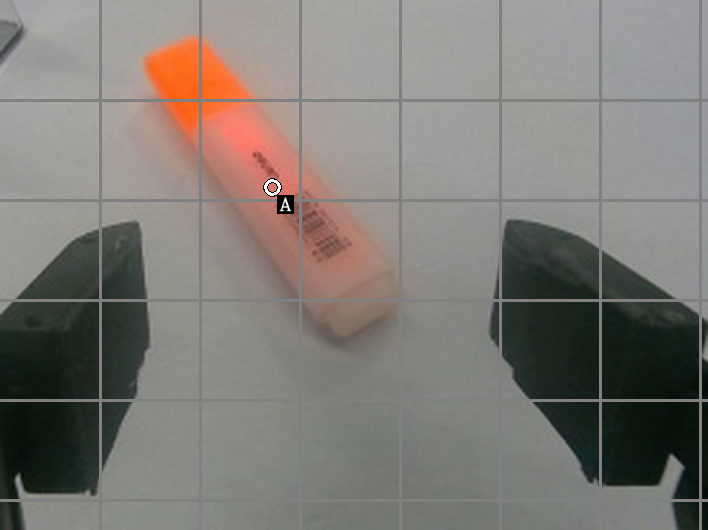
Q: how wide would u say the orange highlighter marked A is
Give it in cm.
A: approx. 2.4 cm
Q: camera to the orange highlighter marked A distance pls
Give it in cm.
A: approx. 16.0 cm
